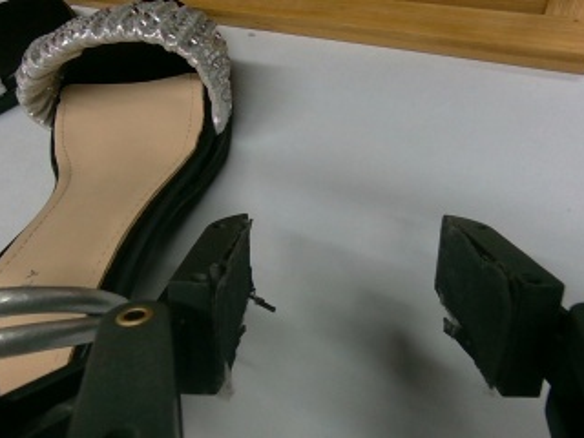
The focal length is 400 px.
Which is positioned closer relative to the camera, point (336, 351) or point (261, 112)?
point (336, 351)

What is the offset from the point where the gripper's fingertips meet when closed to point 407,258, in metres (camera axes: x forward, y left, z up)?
(0.023, -0.026, -0.007)

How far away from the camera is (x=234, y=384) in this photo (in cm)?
13.0

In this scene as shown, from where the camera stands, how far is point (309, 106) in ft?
0.578

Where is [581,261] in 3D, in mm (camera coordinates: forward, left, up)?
(121, -92, -14)

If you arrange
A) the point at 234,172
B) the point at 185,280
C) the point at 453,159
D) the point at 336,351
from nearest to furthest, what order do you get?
the point at 185,280
the point at 336,351
the point at 453,159
the point at 234,172

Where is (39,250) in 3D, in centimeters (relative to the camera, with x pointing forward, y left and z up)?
(12.4, 7.7, -1.0)

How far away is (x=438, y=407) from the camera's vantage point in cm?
11.3

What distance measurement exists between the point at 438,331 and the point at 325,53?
135 millimetres

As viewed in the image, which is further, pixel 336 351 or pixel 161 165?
pixel 161 165

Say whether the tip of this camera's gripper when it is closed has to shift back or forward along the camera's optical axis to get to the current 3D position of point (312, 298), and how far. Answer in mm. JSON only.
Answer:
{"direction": "forward", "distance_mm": 25}

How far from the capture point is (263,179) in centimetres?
16.4

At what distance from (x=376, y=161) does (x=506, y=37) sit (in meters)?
0.073

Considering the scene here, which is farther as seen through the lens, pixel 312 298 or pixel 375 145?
pixel 375 145

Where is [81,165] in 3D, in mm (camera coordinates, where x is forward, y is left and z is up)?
(167, 87, 22)

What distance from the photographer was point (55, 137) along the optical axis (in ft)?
0.599

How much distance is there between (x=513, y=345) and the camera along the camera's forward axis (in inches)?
2.67

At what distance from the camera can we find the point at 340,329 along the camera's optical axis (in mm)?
130

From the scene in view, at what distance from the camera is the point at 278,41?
0.659 feet

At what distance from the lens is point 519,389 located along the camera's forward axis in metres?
0.070

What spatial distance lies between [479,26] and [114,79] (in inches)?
6.52

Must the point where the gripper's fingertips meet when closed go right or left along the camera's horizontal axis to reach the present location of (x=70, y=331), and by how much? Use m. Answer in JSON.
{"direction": "left", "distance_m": 0.057}

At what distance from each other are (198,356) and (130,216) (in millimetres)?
71

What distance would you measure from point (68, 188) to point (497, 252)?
14.8 cm

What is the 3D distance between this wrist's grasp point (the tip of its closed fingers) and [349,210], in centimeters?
3.9

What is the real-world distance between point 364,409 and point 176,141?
119mm

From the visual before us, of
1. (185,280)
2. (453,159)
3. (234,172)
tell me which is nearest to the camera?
(185,280)
